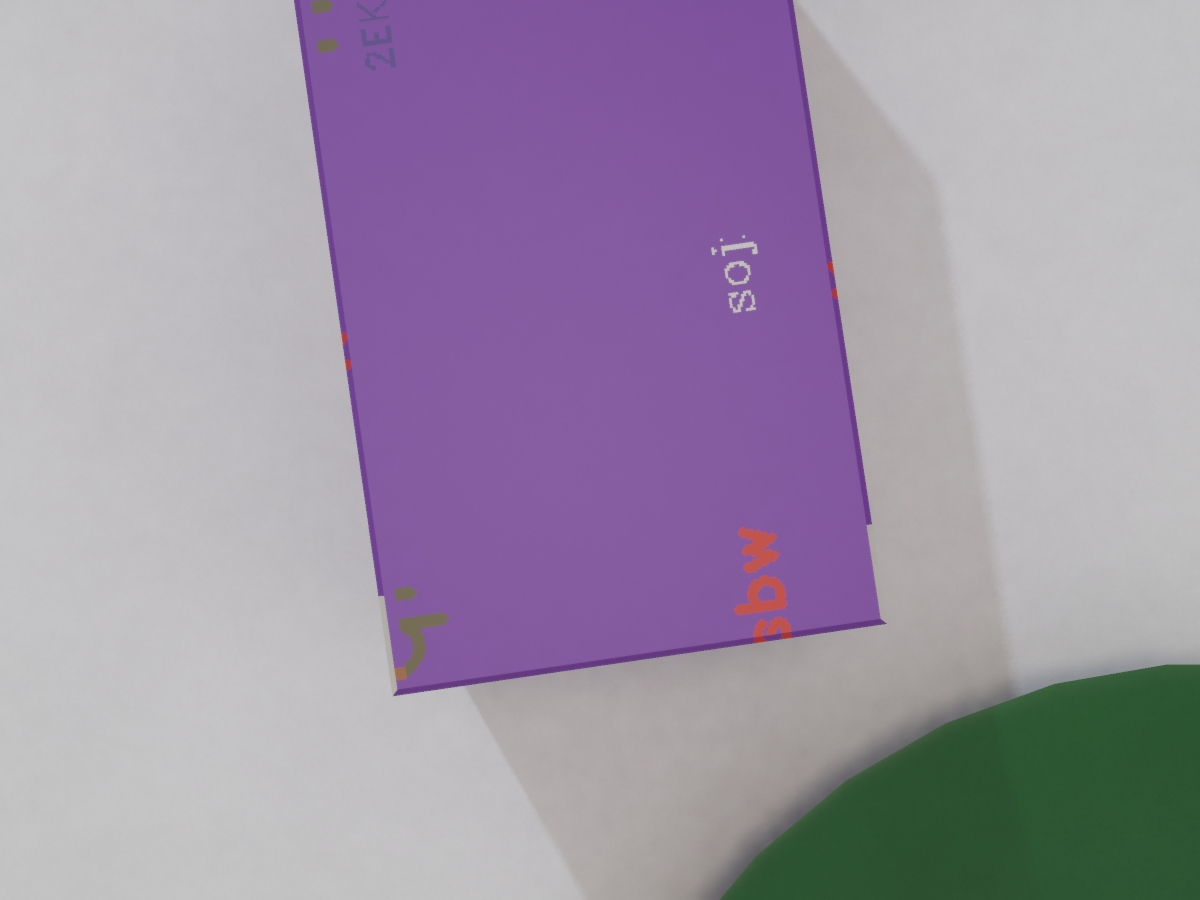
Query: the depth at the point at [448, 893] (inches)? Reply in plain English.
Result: It's 12.5 inches away.
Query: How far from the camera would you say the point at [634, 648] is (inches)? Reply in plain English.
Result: That's 9.4 inches.
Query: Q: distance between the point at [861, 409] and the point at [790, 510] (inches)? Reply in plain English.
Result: My estimate is 3.3 inches.
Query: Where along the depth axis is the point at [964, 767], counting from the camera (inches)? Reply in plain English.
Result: About 11.8 inches.
